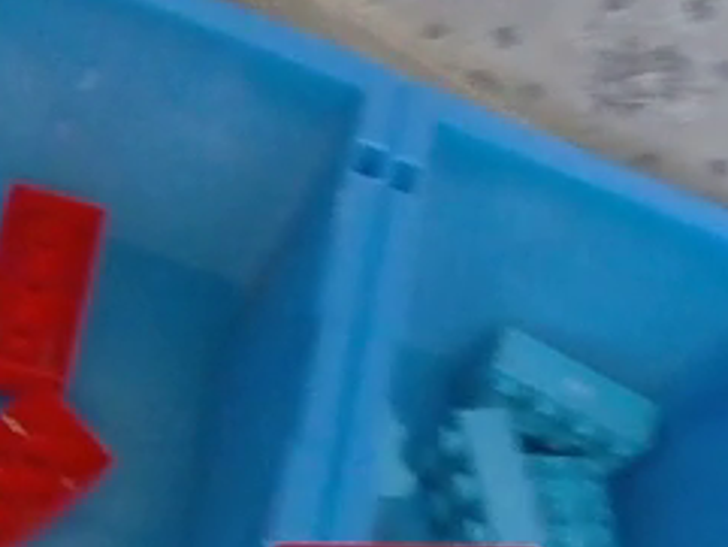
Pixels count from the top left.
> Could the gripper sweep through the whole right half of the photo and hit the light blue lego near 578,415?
yes
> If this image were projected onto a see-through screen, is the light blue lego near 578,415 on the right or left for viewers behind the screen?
left
